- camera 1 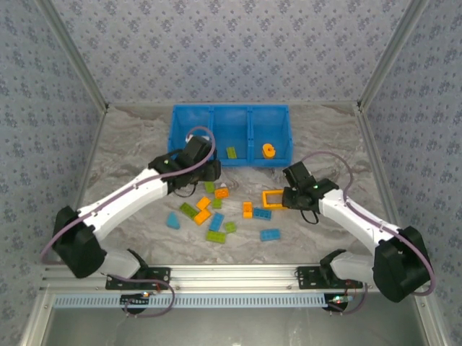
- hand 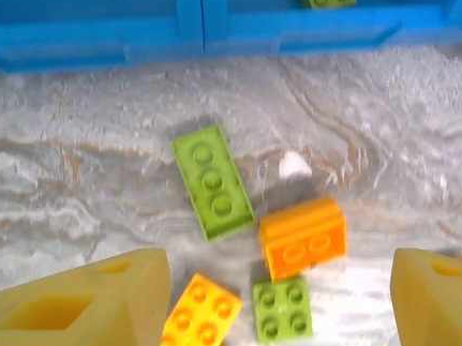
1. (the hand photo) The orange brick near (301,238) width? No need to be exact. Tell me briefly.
About 0.05 meters.
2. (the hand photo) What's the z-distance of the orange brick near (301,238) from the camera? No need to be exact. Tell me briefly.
Roughly 0.23 meters from the viewpoint.
